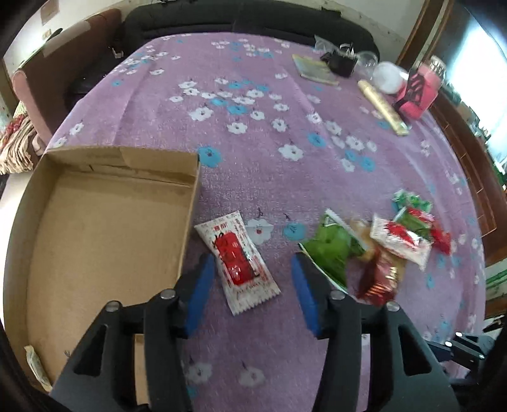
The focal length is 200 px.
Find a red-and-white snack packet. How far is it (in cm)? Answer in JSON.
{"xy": [249, 284], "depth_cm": 13.7}
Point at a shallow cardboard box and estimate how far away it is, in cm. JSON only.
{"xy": [101, 228], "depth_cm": 13.2}
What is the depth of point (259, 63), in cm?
28.6
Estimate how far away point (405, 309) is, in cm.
13.7
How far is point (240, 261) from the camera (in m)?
0.14
